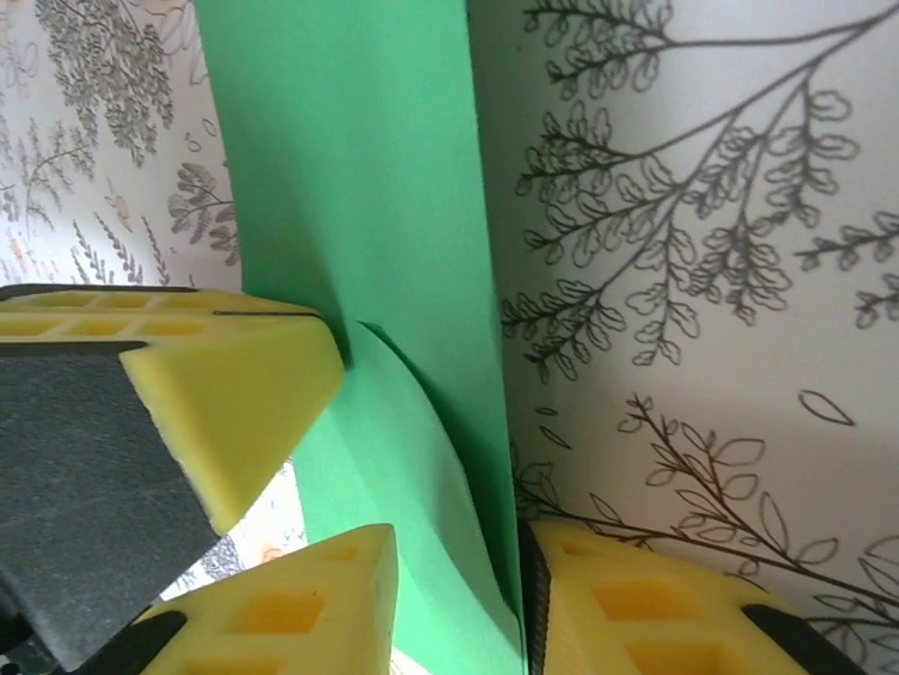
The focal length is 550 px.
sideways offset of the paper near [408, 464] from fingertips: left 0.4 inches
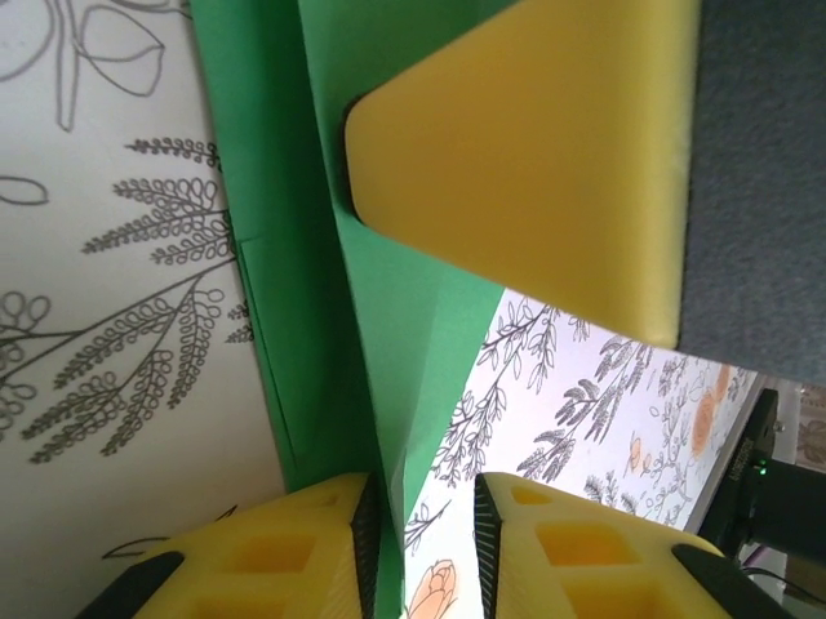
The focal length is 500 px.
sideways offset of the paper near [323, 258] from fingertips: left 0.7 inches
